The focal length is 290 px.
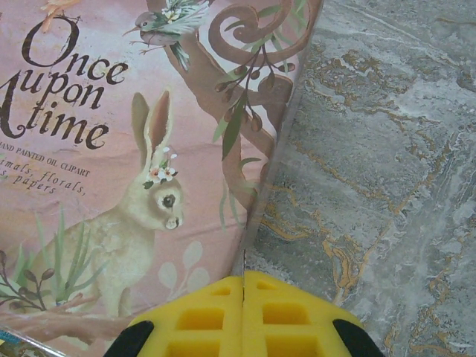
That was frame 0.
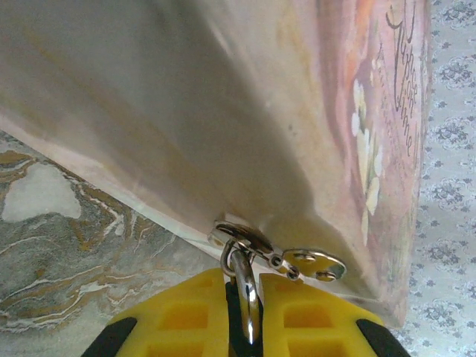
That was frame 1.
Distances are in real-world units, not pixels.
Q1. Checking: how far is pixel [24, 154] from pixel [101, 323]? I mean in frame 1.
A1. 0.066 metres

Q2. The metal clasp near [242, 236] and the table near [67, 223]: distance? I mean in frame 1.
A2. 0.059 metres

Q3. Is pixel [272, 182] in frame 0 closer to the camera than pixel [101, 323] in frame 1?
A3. nope

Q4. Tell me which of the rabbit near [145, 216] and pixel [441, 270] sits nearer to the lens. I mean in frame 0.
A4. the rabbit near [145, 216]

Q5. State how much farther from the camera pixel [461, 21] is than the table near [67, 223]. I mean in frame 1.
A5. 0.458 metres

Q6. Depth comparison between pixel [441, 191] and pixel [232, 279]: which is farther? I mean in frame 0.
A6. pixel [441, 191]

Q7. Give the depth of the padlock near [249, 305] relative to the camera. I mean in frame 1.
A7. 0.069 metres

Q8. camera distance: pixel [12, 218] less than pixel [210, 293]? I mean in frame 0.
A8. nope

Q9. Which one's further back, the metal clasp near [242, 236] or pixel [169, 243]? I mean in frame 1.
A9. pixel [169, 243]

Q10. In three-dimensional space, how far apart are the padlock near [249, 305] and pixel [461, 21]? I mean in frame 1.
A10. 0.721 metres

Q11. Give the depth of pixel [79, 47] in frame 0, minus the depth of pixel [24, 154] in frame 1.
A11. 0.032 metres

